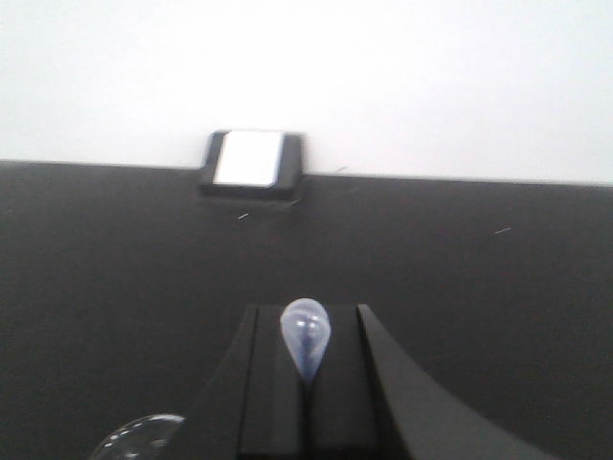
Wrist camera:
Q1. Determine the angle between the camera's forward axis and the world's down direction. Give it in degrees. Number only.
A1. 55

